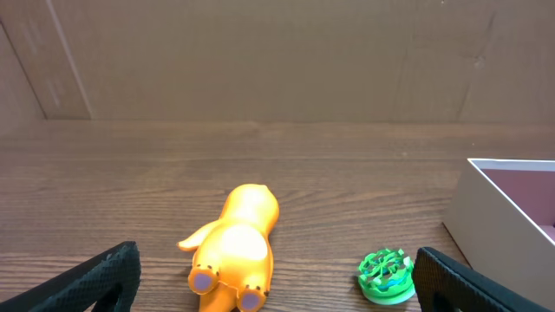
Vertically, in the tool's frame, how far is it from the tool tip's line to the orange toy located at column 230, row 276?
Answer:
0.107 metres down
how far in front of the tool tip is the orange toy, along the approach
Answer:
0.083 metres
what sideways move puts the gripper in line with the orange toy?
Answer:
0.037 metres to the left
